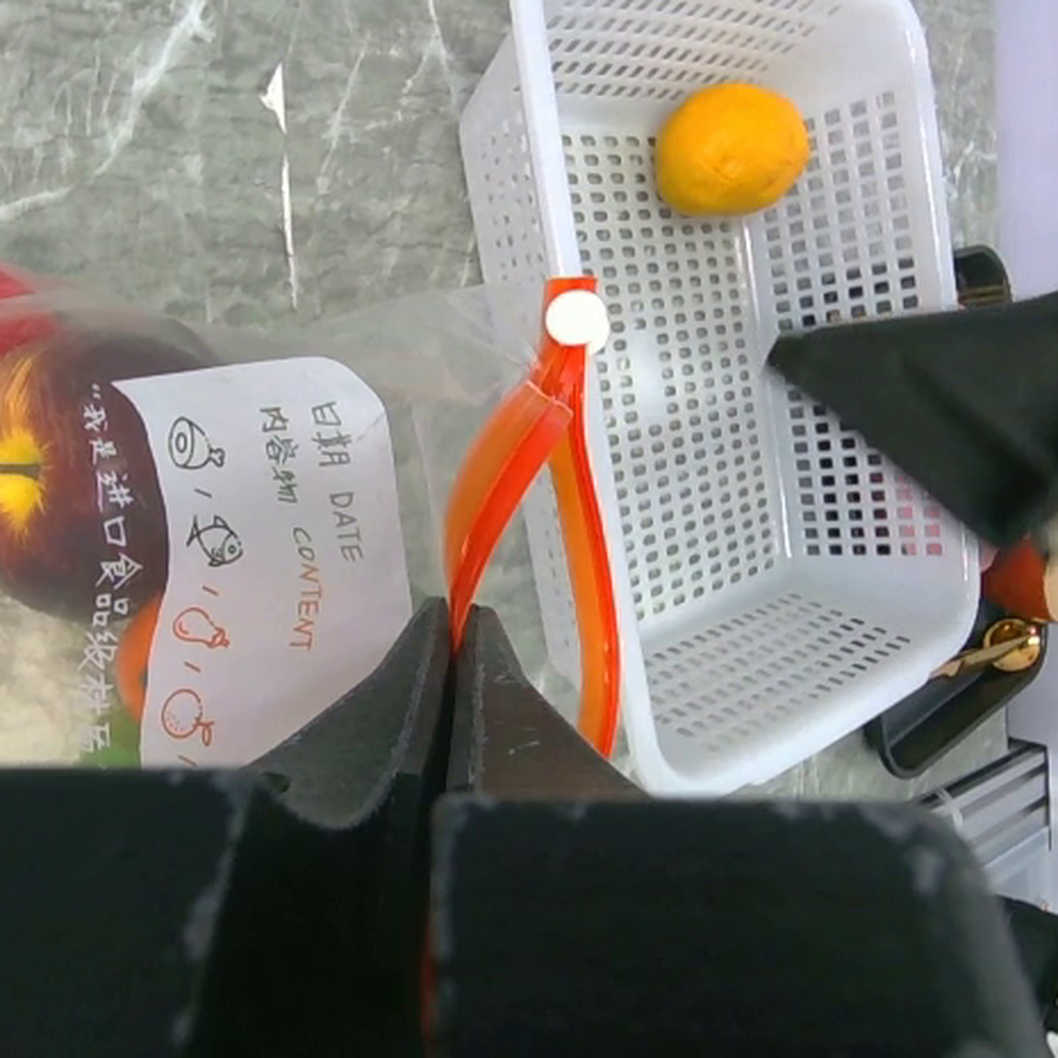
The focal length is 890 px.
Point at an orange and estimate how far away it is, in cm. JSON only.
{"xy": [733, 149], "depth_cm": 43.5}
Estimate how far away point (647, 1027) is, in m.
0.03
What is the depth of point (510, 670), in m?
0.11
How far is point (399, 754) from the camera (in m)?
0.08
